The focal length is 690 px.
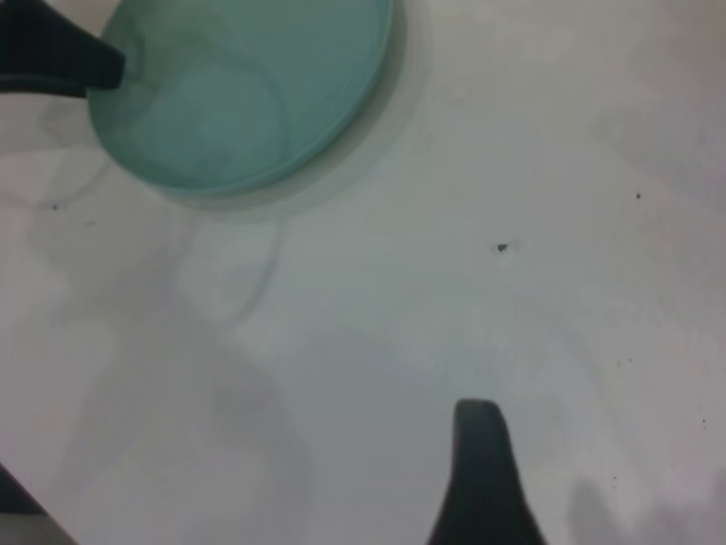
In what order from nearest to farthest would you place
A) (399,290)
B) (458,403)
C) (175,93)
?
1. (458,403)
2. (399,290)
3. (175,93)

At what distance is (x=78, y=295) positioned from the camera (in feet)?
1.392

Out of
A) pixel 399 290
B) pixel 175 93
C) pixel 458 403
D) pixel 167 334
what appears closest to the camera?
pixel 458 403

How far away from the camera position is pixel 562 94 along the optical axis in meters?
0.358

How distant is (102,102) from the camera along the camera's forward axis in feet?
1.458

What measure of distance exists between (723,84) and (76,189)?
38.1 centimetres

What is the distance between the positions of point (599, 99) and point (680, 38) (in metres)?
0.049

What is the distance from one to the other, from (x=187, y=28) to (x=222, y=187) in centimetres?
14.1

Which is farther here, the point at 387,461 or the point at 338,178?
the point at 338,178

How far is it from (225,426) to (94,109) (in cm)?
22.1

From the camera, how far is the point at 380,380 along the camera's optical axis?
0.339 metres

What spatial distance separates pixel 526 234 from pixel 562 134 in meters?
0.056

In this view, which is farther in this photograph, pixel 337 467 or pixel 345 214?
pixel 345 214

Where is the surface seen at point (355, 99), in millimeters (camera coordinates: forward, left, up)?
(390, 1, 101)

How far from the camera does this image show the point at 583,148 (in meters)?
0.344

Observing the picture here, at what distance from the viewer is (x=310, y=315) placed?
14.35 inches

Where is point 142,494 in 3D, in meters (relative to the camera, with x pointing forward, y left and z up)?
(0.362, 0.112, -0.113)

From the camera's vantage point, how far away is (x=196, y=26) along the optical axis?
463 millimetres

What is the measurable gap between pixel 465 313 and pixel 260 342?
11.1 cm

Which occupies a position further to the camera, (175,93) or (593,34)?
(175,93)

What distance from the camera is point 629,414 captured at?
0.295m

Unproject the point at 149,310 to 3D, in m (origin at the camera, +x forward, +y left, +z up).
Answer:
(0.402, 0.121, -0.019)

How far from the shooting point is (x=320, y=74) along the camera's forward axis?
414 mm
